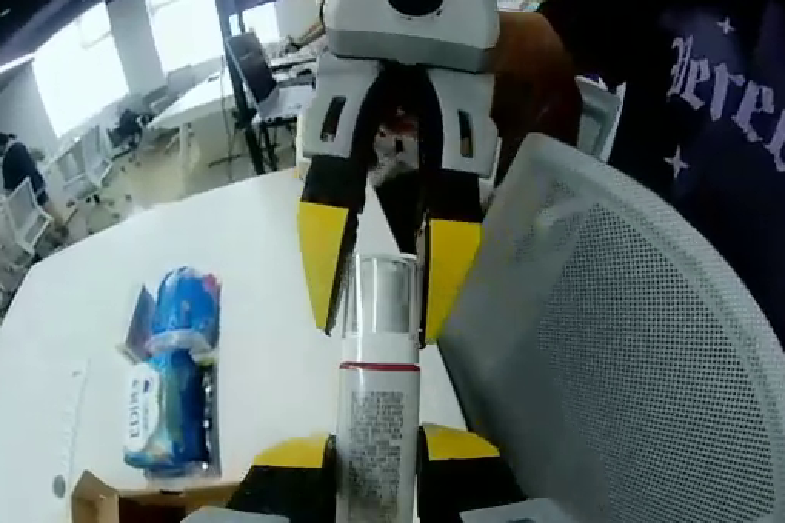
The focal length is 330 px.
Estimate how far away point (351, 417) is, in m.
0.10
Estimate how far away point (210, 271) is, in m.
0.52
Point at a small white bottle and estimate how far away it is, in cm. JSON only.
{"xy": [377, 369], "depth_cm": 10.4}
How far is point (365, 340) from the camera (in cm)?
10.8
